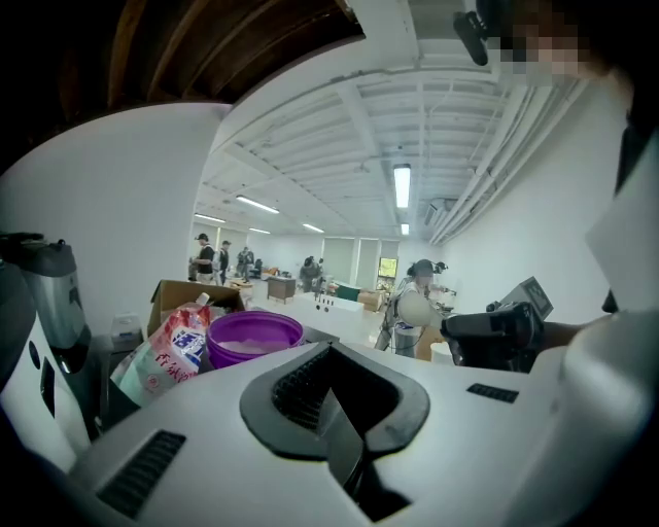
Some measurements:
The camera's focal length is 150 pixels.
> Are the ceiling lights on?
Yes, they are lit
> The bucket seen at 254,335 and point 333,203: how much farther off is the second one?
3.37 meters.
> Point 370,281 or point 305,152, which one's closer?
Point 305,152.
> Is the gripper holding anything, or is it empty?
It looks empty
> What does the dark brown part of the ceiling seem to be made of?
It seems to be made of wood.
